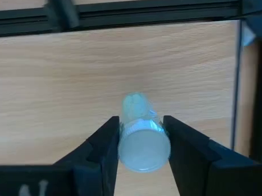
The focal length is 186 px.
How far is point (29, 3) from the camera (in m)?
0.158
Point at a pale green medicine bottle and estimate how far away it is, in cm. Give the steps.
Pixel: (139, 136)
Edge pixels: (120, 131), (166, 134)
Size in the image = sqrt((166 - 120)^2 + (134 - 131)^2) = 46 px
True size ≈ 2.2 cm
Depth = focal length * true size / size in the image = 186 * 2.2 / 46 = 8.9 cm
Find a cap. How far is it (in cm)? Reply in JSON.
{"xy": [142, 151], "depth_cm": 8.8}
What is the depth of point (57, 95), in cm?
14.9
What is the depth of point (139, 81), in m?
0.151
